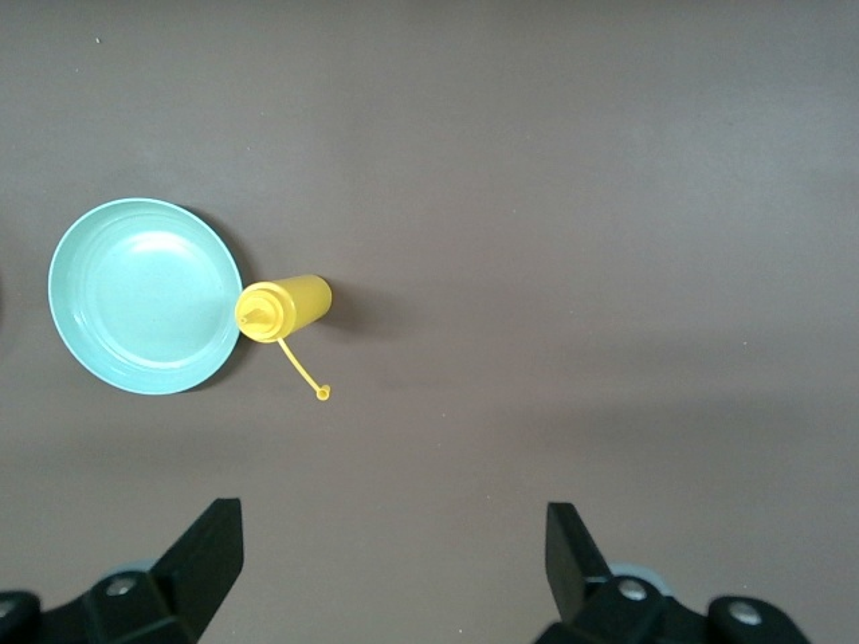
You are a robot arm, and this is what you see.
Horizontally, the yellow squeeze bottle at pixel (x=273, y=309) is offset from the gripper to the left.
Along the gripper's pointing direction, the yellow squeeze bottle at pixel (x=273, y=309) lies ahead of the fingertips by 0.24 metres.
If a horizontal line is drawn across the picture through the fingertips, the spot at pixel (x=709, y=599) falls below it.
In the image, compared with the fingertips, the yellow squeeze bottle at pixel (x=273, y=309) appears higher.
